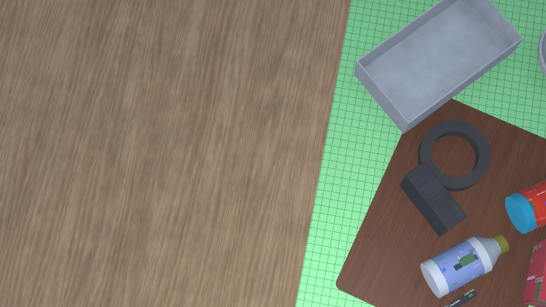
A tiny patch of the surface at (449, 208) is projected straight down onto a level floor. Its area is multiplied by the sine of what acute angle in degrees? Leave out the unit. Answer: 90
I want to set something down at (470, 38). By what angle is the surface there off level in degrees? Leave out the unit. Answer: 0
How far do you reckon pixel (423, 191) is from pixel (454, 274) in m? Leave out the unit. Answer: 0.131
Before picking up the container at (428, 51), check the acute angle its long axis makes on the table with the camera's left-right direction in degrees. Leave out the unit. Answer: 36
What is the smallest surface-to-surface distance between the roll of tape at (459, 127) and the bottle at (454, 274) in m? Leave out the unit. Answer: 0.080
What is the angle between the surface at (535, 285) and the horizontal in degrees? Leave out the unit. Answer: 90
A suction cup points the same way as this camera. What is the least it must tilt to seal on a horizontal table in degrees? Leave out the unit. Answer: 16
